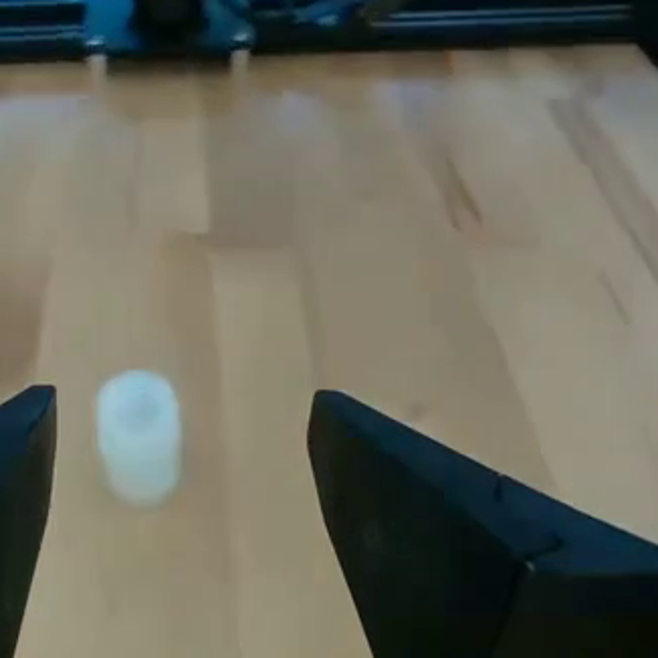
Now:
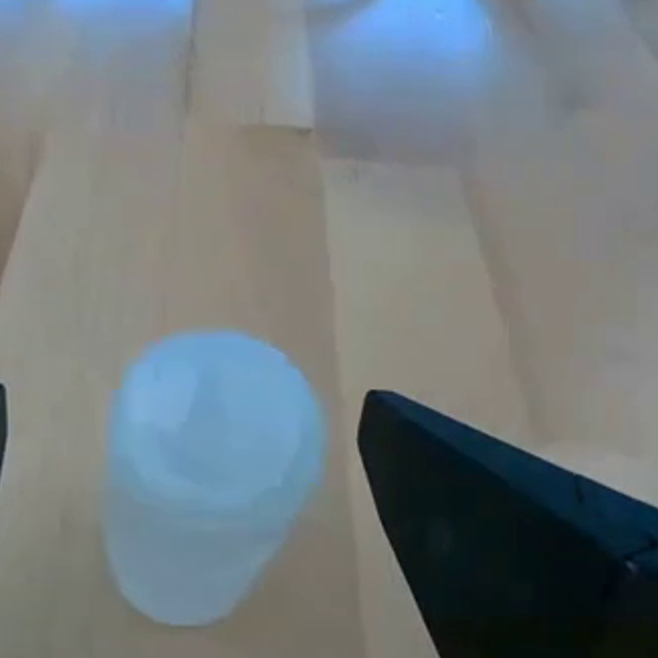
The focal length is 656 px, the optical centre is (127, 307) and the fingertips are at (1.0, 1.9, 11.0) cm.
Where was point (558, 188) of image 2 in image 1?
[350, 257]
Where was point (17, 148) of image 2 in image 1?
[34, 262]
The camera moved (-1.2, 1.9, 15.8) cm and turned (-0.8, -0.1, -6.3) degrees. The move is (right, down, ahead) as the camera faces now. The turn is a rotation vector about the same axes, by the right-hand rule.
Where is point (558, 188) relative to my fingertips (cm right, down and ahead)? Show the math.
In image 1: (350, 257)
Lens distortion: small
Without the rotation = (350, 257) rotated by (0.8, 0.1, 6.3) degrees = (356, 273)
Shift in x = 356 − 558 = -202 px
Pixels from centre = 356 − 127 = 229 px
Depth = (focal length × move right − pixels from centre × move ahead) / shift = (656 × (-1.2) − 229 × 15.8) / (-202) = (-787.2 − 3618.2) / (-202) = -4405.4 / (-202) = 21.8 cm
Right of the camera ≈ 14.5 cm
Down from the camera ≈ -4.0 cm
Offset = (right, down, depth) − fingertips = (14.5, -4.0, 21.8) − (1.0, 1.9, 11.0) = (13.5, -5.9, 10.8) cm
Would the fingertips close on that exact spot? no
